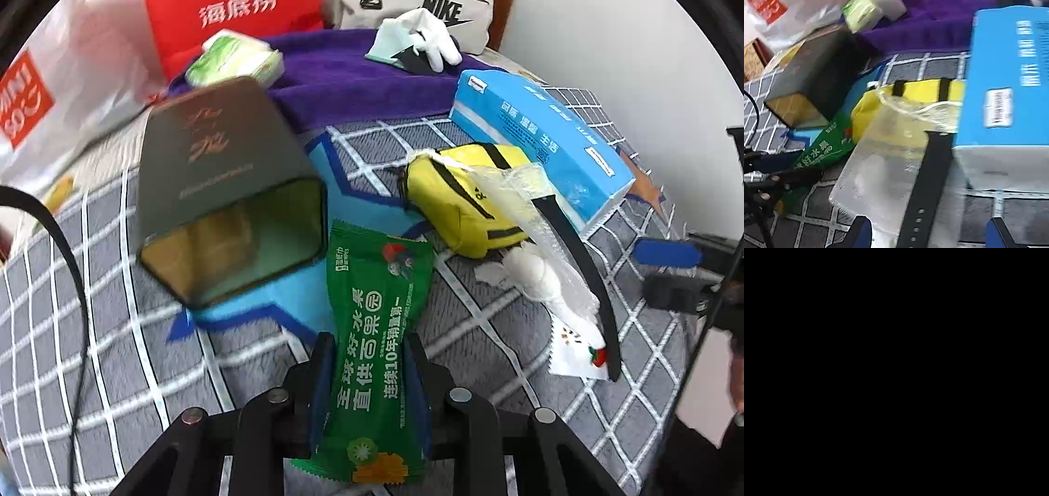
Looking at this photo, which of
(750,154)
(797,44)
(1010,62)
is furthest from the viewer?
(797,44)

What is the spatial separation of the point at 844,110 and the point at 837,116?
2.2 cm

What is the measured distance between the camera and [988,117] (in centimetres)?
13.0

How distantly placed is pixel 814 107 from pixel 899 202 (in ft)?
0.48

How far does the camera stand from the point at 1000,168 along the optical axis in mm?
132

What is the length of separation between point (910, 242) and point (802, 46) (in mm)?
287

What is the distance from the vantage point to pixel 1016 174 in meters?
0.13

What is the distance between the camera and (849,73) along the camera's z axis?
305 mm

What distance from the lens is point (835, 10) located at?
482 millimetres

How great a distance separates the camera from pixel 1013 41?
16.0cm

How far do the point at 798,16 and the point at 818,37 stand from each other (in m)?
0.22

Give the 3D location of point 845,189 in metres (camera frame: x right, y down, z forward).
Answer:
(-0.034, 0.043, 0.160)

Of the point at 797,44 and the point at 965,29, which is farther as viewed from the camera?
the point at 797,44

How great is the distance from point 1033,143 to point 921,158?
0.281 feet

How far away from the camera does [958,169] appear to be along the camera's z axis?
6.51 inches

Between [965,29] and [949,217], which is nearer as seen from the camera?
[949,217]

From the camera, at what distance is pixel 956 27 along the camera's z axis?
0.25m

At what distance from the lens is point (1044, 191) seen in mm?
139

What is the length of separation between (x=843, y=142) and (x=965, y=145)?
0.505ft

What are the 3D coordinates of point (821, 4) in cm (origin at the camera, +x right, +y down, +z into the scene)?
(-16.1, -25.2, 46.6)

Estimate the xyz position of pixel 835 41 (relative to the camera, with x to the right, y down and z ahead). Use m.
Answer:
(-0.075, -0.100, 0.287)

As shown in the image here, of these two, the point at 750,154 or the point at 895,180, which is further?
the point at 750,154

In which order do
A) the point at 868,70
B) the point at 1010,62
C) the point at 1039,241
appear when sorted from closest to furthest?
the point at 1039,241
the point at 1010,62
the point at 868,70
